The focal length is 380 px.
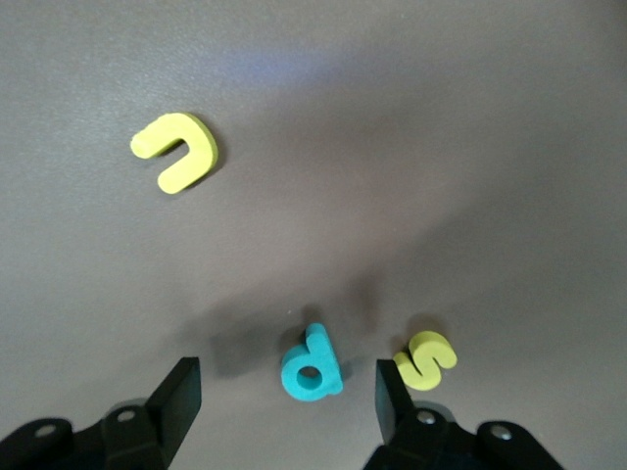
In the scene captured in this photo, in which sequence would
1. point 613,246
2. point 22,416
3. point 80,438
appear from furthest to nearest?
point 22,416 → point 613,246 → point 80,438

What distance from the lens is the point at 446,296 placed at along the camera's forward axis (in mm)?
157

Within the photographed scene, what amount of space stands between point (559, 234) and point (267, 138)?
12.0 centimetres

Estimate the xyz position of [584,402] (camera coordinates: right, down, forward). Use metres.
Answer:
(0.125, 0.078, 0.175)

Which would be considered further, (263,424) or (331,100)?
(263,424)

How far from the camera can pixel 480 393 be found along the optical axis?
17.3 cm

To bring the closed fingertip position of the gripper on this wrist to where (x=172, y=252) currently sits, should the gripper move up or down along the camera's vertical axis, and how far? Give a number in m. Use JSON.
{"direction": "up", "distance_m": 0.054}

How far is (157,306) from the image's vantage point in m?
0.156

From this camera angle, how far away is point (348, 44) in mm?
127

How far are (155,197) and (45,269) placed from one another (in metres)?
0.056

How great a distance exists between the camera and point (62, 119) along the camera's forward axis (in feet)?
0.436

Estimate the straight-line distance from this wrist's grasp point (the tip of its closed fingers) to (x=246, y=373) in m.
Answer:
0.020

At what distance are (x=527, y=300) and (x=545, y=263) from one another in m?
0.017

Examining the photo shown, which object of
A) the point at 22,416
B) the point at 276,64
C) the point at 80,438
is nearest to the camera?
the point at 80,438

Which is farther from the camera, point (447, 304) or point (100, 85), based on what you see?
point (447, 304)

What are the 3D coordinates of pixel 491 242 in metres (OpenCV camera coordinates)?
(0.070, 0.002, 0.150)

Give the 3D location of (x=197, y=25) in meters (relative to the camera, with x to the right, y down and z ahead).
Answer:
(-0.039, -0.070, 0.125)

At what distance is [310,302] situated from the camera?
0.514 feet

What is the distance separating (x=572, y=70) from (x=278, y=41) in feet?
0.335

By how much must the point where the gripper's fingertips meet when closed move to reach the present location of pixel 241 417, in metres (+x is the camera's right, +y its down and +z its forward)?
(-0.024, 0.024, 0.011)

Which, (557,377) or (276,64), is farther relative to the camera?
(557,377)

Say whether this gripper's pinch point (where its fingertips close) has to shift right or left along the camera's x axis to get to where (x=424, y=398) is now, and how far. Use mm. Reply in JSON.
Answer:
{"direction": "right", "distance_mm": 61}

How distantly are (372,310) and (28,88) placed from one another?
0.494 ft

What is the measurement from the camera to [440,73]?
0.130 metres

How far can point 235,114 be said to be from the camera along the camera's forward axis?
0.134 meters

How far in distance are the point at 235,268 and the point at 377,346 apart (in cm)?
6.9

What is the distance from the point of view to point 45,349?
0.530 feet
